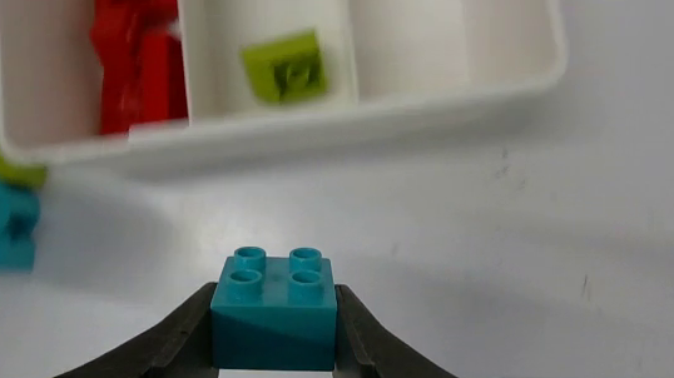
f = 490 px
In the real world, how wide is the cyan brick? 31 millimeters
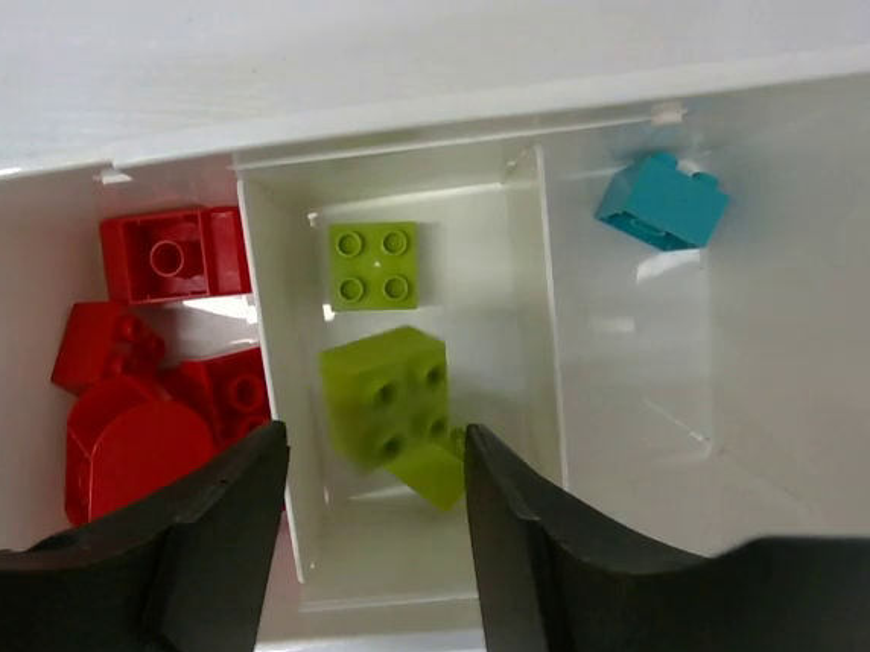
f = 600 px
In the real world, how wide is the single cyan brick? 39 millimeters
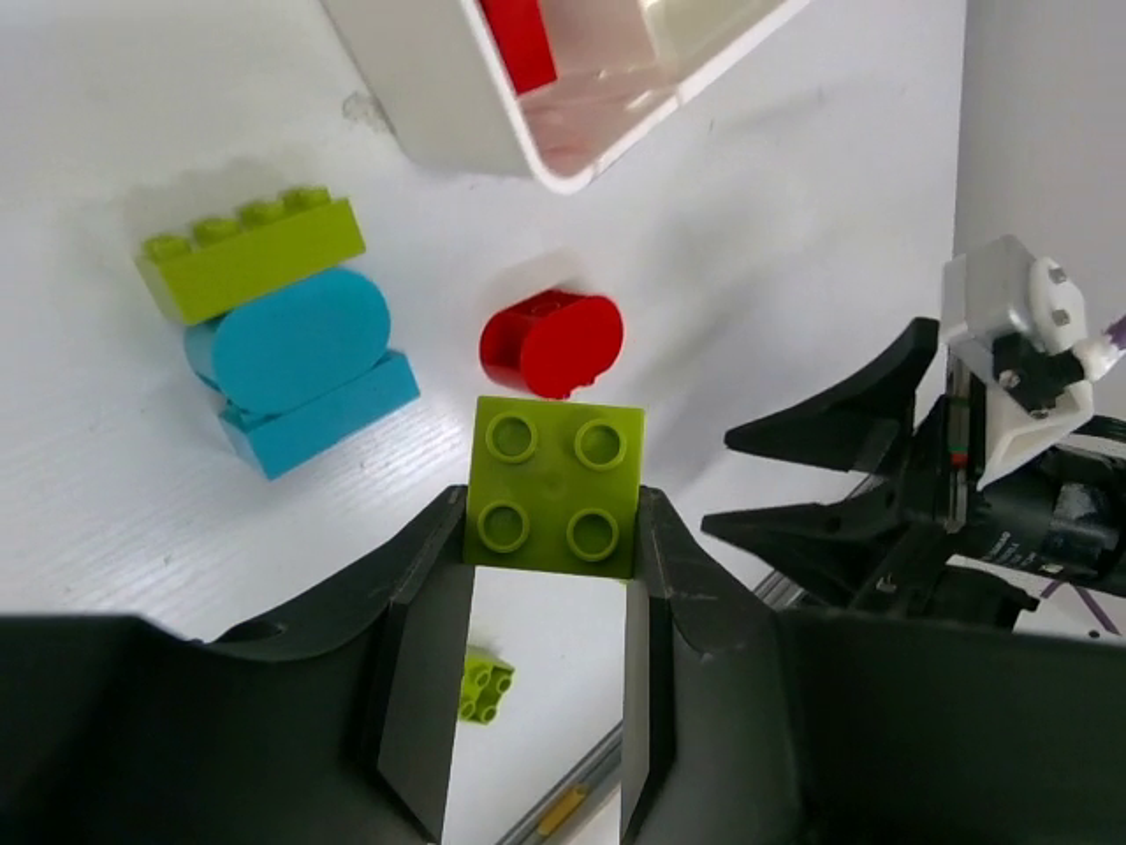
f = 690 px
In the real world, how wide is the lime green brick? 31 millimeters
